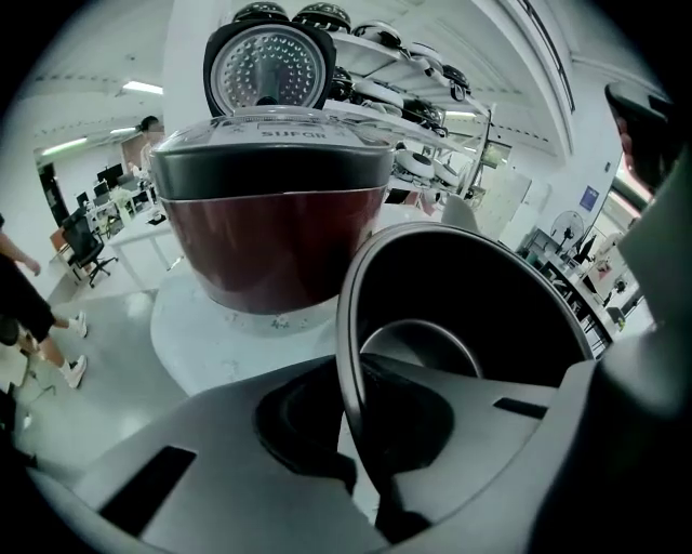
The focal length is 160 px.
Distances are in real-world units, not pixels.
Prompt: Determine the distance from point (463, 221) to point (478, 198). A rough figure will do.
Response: about 165 in

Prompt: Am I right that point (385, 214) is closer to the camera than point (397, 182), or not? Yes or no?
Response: no

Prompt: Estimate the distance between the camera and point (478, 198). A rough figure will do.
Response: about 137 in

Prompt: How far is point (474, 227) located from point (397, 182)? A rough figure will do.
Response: about 26 in

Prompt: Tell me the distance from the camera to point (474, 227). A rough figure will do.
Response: about 35 in

